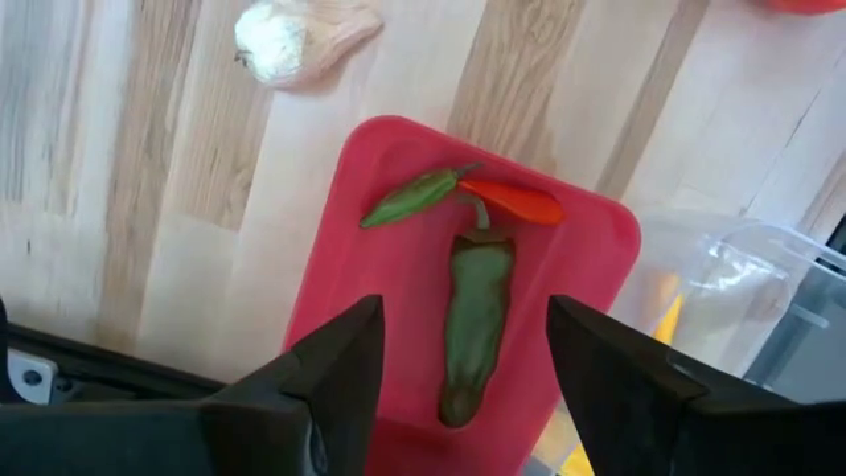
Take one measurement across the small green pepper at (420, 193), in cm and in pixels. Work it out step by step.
Real size ≈ 6.5 cm
Edges: (361, 223), (473, 167)
Size in the image = √((473 - 361)² + (223 - 167)²) = 125 px
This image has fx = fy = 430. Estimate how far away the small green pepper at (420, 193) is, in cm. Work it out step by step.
Distance from the camera = focal length · real size / size in the image = 430 · 6.5 / 125 = 22.4 cm
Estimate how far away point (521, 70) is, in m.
0.217
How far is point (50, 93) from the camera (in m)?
0.217
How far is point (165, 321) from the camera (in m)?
0.253
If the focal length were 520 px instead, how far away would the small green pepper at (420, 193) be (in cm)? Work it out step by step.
Distance from the camera = focal length · real size / size in the image = 520 · 6.5 / 125 = 27.0 cm
